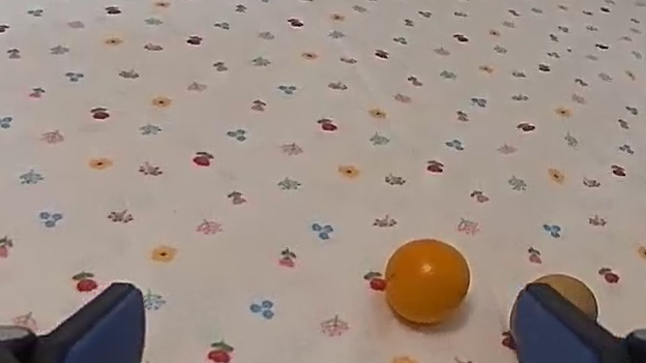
**Is the orange fruit seen at [426, 279] slimmer than 5 centimeters?**
yes

**Which horizontal direction should the orange fruit seen at [426, 279] be moved so that it is in the centre of the image, not off to one side?**
left

